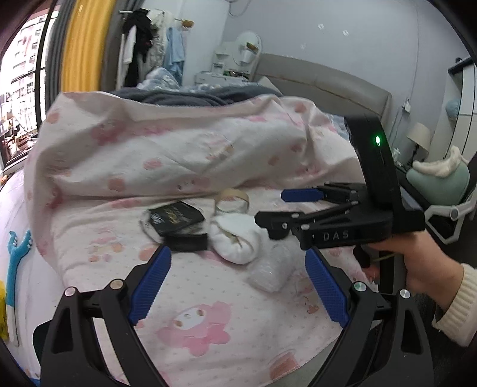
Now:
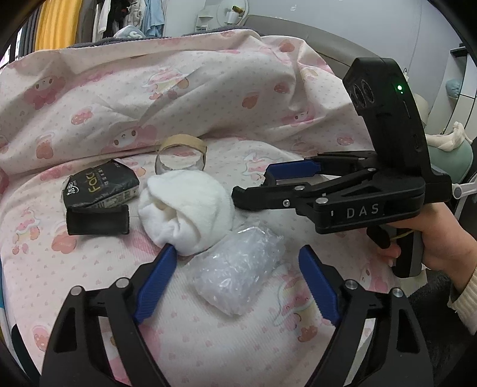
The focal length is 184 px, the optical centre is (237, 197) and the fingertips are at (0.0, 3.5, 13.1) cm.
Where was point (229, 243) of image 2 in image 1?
[268, 254]
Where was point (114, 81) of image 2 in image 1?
[176, 139]
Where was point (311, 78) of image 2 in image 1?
[318, 139]
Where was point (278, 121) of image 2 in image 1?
[293, 172]
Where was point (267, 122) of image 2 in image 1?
[285, 173]
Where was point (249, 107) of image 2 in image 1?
[273, 164]
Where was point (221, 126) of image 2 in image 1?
[253, 178]
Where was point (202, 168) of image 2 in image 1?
[245, 211]
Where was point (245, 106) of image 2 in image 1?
[270, 164]
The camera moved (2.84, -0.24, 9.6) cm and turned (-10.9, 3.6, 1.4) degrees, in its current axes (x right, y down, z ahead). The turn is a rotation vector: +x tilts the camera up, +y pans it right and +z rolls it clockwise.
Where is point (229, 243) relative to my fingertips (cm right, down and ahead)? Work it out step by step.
Match in image 1: (268, 254)
Lens distortion: too large to triangulate
Estimated depth ≈ 10.2 cm
Right of the camera = (x − centre x) × depth ÷ focal length = (229 − 237) × 10.2 ÷ 184 = -0.4 cm
Down from the camera = (y − centre y) × depth ÷ focal length = (243 − 197) × 10.2 ÷ 184 = 2.5 cm
Offset = (right, down, depth) − fingertips = (-0.4, 2.5, 10.2) − (0.0, 3.5, 13.1) = (-0.4, -1.0, -2.9) cm
Between the fingers? maybe
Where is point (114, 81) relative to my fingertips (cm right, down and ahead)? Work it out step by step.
Match in image 1: (176, 139)
Lens distortion: too large to triangulate
Estimated depth ≈ 14.8 cm
Right of the camera ≈ -14.5 cm
Down from the camera ≈ -13.8 cm
Offset = (right, down, depth) − fingertips = (-14.5, -13.8, 14.8) − (0.0, 3.5, 13.1) = (-14.5, -17.3, 1.7) cm
Between the fingers? no
